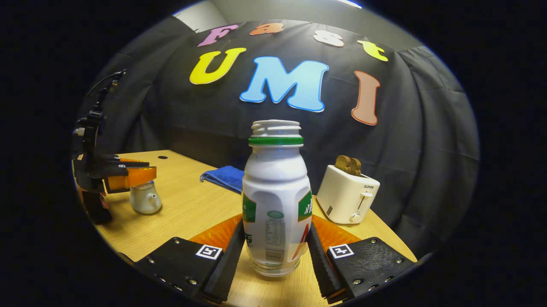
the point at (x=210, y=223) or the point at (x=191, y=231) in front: the point at (x=191, y=231)
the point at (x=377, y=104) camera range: 42 centimetres
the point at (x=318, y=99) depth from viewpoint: 47 centimetres
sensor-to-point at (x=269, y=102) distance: 51 centimetres
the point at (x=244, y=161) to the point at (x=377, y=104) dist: 66 centimetres
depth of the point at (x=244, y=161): 58 centimetres
